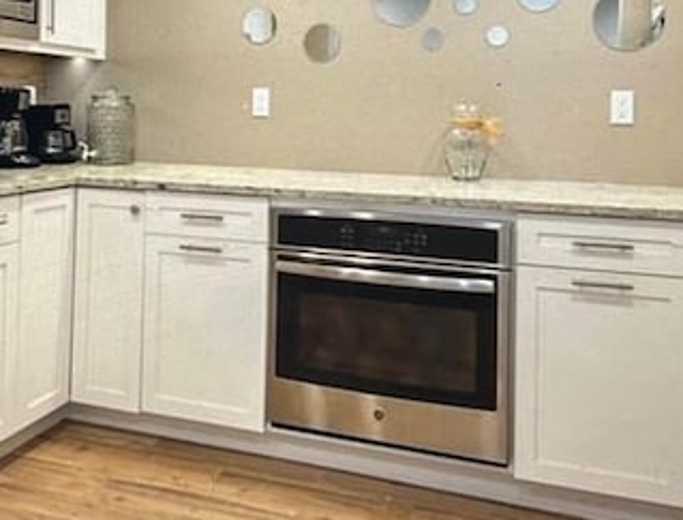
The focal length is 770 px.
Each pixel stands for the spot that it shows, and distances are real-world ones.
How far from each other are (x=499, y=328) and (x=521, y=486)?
1.66 feet

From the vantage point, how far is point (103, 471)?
263 cm

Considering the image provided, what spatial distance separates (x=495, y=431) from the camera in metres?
2.52

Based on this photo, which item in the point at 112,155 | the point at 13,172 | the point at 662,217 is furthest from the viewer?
the point at 112,155

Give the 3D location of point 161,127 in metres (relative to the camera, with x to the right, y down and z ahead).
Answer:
(-0.81, -0.60, 3.39)

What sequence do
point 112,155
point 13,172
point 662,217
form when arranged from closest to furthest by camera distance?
point 662,217 → point 13,172 → point 112,155

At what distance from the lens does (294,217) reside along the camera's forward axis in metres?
2.60

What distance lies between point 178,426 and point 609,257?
160 centimetres

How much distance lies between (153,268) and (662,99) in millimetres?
1932

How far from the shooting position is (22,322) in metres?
2.58

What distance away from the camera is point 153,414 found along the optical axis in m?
2.84

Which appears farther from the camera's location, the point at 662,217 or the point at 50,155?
the point at 50,155

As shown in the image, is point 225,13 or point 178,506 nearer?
point 178,506

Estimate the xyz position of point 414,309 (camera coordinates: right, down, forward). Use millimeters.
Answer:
(225, 148, 2540)

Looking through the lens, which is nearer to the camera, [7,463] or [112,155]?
[7,463]

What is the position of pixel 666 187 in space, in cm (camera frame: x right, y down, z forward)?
(115, -27, 286)

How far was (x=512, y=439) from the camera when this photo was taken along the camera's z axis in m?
2.52

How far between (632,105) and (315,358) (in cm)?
147

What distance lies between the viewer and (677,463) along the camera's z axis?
238 cm

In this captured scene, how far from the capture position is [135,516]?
2369mm

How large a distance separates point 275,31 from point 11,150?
3.90 ft

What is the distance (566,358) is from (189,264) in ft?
4.15

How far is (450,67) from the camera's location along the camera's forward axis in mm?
3021
